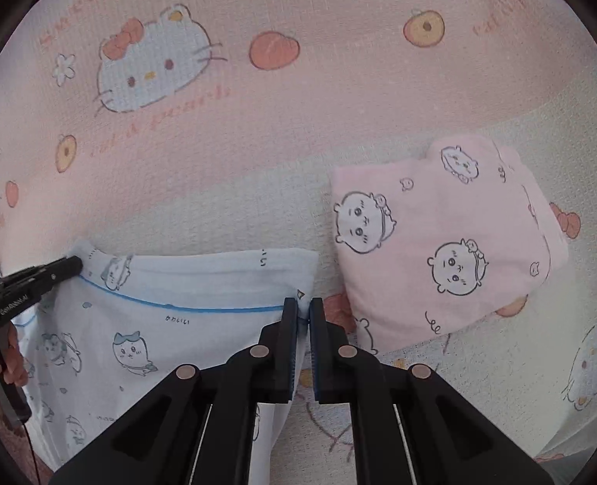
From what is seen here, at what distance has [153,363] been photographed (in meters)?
0.134

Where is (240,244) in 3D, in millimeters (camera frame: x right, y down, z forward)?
(-42, 1, 172)

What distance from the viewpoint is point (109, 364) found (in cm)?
13.3

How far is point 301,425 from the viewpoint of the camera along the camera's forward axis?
12.9cm

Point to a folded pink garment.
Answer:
(438,243)

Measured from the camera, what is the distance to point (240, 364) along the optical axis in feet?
0.220

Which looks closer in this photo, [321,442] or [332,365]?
[332,365]

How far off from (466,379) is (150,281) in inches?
10.18

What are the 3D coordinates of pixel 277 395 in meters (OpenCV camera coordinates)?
(-0.006, 0.046, 0.061)

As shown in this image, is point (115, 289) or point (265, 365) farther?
point (115, 289)

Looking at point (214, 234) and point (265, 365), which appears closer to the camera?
point (265, 365)

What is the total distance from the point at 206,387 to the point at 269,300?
0.082 metres

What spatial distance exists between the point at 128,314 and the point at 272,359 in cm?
15.1

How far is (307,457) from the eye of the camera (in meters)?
0.118

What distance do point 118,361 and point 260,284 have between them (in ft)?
0.469

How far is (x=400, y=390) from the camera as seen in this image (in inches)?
2.34

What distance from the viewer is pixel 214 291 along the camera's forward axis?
148 millimetres

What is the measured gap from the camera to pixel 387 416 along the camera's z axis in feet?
0.146
